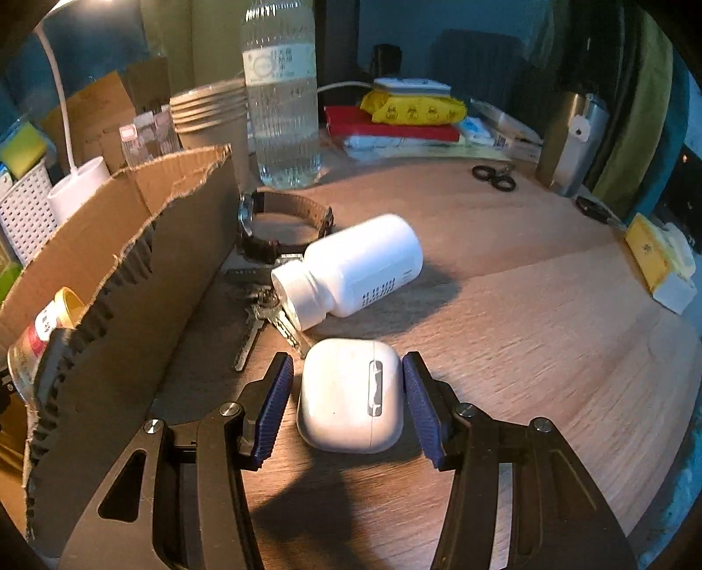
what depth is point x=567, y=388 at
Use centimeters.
11.5 cm.
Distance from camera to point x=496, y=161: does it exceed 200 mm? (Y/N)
Y.
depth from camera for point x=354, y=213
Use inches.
8.6 in.
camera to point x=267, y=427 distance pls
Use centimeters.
7.5 cm.
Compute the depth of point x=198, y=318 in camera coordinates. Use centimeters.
14.6 cm.
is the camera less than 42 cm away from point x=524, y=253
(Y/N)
Y.
